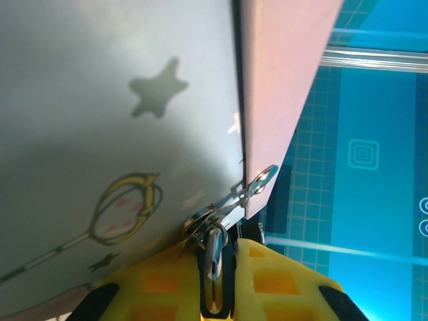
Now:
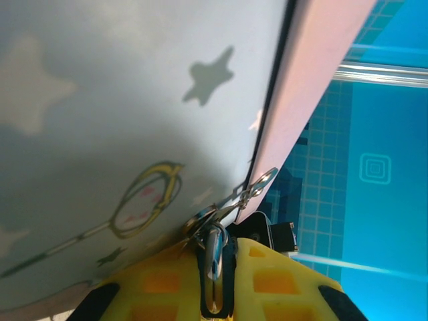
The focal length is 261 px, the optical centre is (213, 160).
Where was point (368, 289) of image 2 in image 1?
[356, 272]
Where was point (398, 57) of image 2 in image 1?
[387, 41]
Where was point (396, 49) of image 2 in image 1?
[383, 33]
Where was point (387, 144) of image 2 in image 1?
[375, 130]
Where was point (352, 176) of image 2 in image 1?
[340, 162]
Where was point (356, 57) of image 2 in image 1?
[345, 42]
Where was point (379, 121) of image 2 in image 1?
[367, 107]
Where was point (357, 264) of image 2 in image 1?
[345, 248]
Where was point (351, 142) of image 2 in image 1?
[340, 129]
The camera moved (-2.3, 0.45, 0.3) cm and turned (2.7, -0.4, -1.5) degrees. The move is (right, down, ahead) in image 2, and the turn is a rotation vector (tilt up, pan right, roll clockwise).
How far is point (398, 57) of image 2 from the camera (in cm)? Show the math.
In image 1: (387, 41)
Lens distortion: small
Corrected for the turn = (387, 41) rotated by (-2.7, 0.4, 1.5) degrees = (389, 60)
Shift in x = 389 - 398 = -9 px, too small to triangulate
Depth by eye: about 64.5 cm
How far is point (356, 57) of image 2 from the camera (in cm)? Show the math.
In image 1: (345, 42)
Lens distortion: small
Corrected for the turn = (345, 42) rotated by (-2.7, 0.4, 1.5) degrees = (348, 60)
Shift in x = 348 - 356 = -8 px, too small to triangulate
Depth by eye: about 67.0 cm
